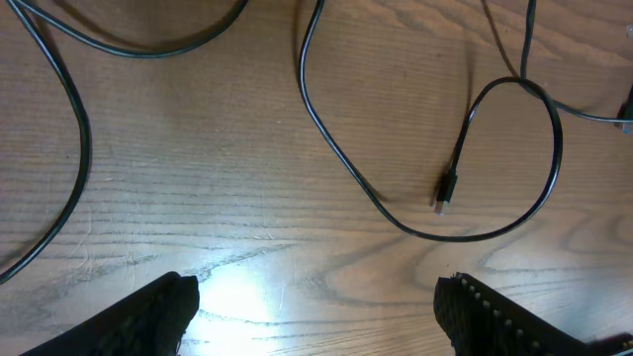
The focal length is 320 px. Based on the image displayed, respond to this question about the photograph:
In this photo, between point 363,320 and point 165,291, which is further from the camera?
point 363,320

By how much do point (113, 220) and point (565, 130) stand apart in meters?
0.45

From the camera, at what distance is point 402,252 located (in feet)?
1.02

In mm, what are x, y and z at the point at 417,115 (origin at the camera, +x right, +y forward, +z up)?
(88, 287, 57)

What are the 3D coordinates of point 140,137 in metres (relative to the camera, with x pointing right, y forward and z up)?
(-0.118, 0.212, 0.027)

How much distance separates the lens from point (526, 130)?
340mm

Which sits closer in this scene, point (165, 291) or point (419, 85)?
point (165, 291)

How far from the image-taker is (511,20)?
0.997 feet

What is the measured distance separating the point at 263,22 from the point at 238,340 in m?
0.25

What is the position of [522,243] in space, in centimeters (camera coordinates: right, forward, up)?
(23.9, 37.5, -7.6)

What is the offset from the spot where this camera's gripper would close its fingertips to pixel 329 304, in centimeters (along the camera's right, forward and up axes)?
(1.1, 19.8, -8.1)

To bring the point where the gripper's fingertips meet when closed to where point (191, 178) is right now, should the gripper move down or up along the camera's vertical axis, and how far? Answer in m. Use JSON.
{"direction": "up", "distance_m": 0.034}

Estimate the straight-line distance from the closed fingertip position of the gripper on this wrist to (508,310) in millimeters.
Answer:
50

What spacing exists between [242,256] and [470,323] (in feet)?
0.65

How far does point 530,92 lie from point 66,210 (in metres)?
0.41

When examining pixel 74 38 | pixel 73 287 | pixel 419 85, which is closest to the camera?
pixel 74 38

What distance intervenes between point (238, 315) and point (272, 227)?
79 millimetres

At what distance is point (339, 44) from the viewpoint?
24.8 centimetres

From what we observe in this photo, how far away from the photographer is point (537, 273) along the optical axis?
0.40 meters

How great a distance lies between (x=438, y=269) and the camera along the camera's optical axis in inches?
13.13

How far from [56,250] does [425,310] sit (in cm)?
32.6

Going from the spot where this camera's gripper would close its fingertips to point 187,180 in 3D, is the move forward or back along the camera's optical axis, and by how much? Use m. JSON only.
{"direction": "forward", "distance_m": 0.132}

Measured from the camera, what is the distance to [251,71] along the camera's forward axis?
0.23 meters

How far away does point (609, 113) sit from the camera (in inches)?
15.18

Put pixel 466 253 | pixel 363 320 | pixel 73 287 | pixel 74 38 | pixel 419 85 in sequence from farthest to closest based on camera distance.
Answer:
pixel 466 253, pixel 363 320, pixel 419 85, pixel 73 287, pixel 74 38

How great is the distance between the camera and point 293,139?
0.819 ft

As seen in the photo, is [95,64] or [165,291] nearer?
[165,291]
